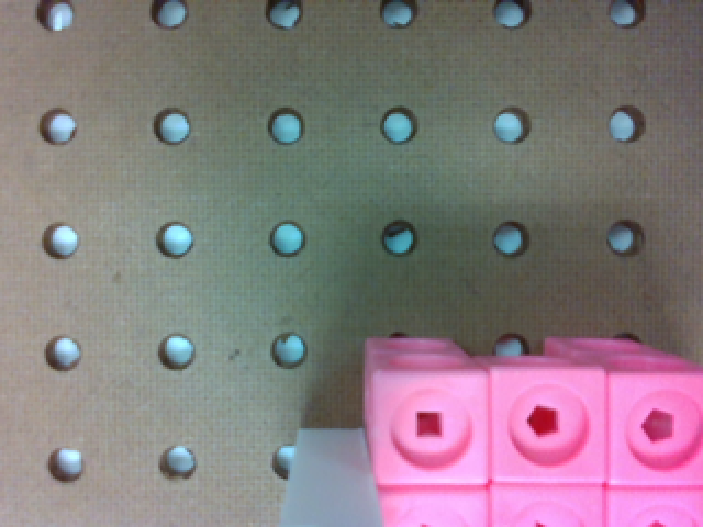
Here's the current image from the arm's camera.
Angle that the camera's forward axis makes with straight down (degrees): 2°
